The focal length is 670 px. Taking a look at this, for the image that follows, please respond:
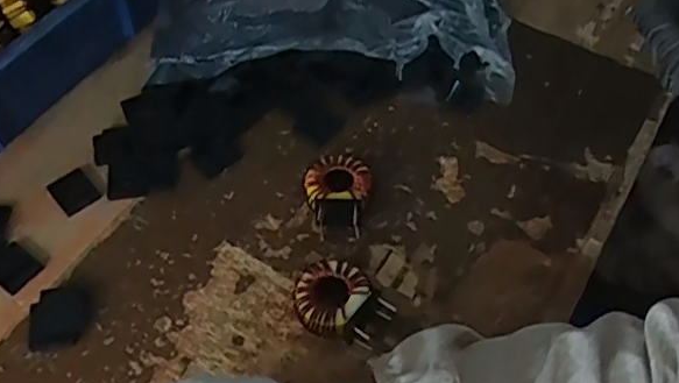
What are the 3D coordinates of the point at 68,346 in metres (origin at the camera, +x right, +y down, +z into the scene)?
(-0.175, 0.100, 0.435)

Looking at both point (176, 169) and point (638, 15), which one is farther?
point (176, 169)

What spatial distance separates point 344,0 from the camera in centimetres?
53.7

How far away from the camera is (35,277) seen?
461 millimetres

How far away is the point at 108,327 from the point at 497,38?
1.238ft

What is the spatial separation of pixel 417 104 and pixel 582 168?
0.450 feet

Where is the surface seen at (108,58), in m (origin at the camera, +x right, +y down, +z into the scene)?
(-0.196, -0.113, 0.572)

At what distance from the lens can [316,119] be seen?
1.749 feet

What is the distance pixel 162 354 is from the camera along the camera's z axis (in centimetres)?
43.2

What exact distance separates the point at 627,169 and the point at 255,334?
0.306 m

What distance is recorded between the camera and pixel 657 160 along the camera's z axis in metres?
0.575

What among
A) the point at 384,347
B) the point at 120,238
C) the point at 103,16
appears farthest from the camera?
the point at 103,16

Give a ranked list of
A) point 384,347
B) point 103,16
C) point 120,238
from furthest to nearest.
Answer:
1. point 103,16
2. point 120,238
3. point 384,347

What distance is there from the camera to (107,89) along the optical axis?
55.0 cm

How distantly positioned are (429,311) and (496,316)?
0.044m

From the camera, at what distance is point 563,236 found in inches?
18.85

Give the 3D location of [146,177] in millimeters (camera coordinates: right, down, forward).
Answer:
(-145, -10, 505)

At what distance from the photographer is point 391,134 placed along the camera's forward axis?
1.733 ft

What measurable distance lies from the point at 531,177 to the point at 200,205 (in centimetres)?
24.8

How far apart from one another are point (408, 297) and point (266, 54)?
215 millimetres

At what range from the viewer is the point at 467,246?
1.566ft

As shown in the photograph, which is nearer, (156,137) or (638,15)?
(638,15)
